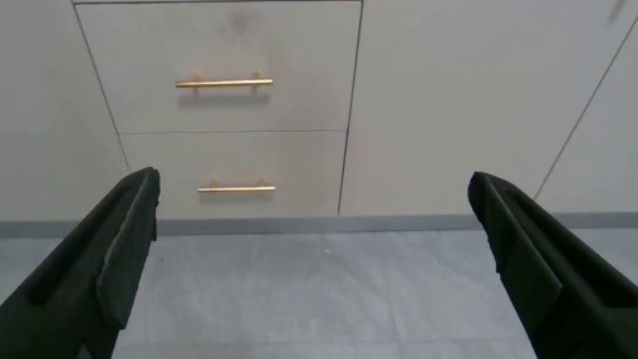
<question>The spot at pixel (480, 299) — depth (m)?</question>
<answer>0.84 m</answer>
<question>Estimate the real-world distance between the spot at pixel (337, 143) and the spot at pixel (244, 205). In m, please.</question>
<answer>0.25 m</answer>
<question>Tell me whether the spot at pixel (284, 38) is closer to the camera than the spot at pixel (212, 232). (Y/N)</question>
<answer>Y</answer>
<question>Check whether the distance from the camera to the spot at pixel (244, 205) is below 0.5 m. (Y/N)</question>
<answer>N</answer>
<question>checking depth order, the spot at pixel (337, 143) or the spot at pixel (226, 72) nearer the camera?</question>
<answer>the spot at pixel (226, 72)</answer>
